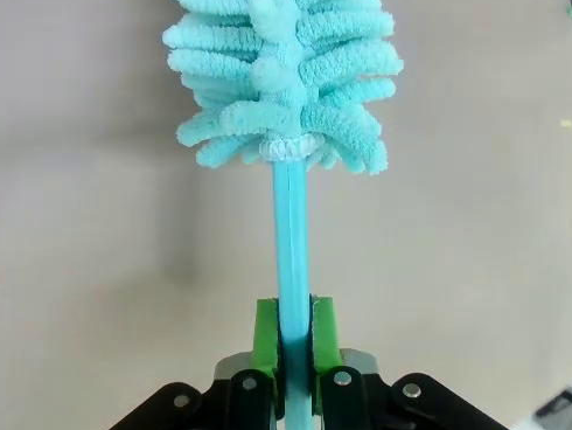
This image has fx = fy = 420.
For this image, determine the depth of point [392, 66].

About 116 mm.

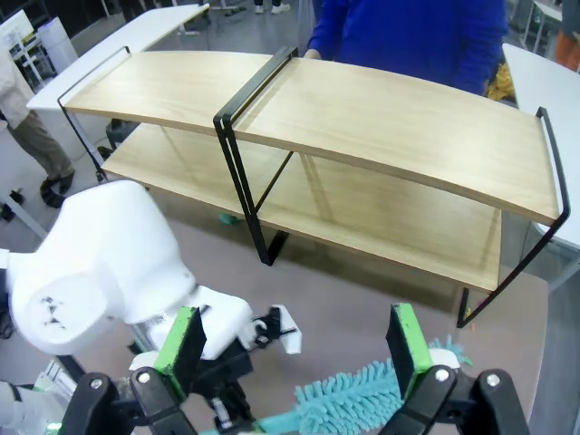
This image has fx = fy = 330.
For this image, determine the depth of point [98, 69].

About 572 mm.

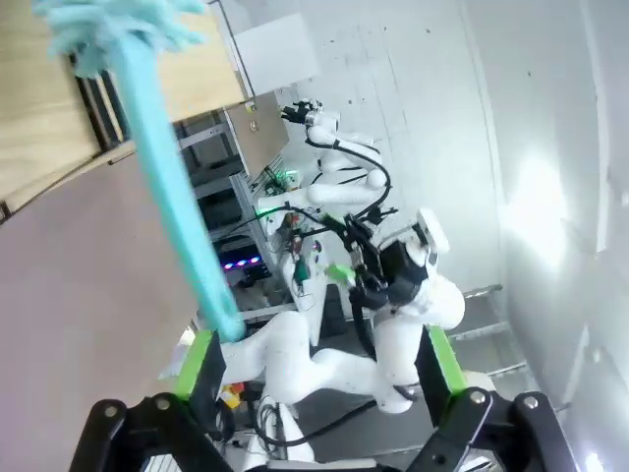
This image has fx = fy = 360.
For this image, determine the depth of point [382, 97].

About 3029 mm.

